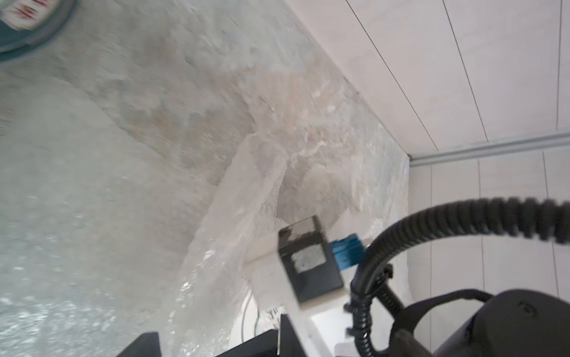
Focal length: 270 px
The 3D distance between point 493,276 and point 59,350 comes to 33 inches.
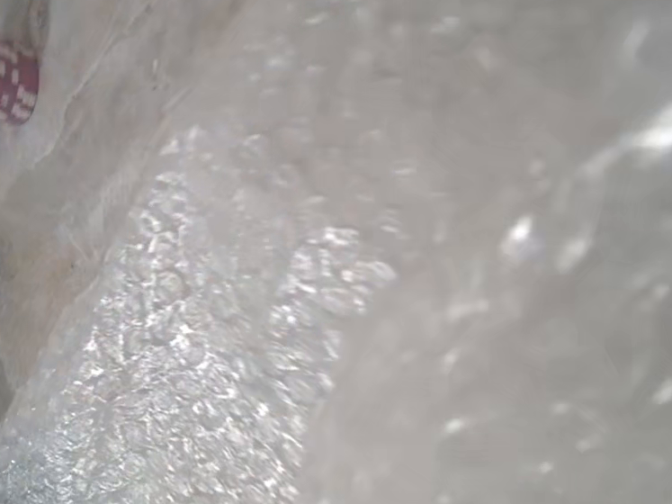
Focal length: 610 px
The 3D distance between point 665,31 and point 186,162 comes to 7 inches.
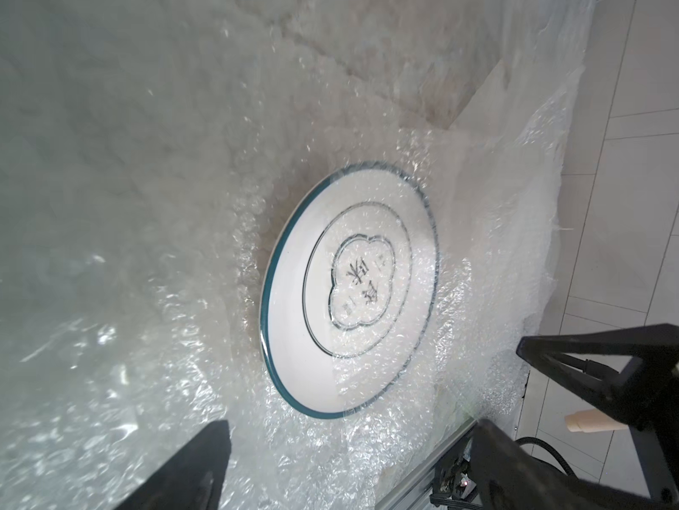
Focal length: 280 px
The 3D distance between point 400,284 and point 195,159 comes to 7 inches.
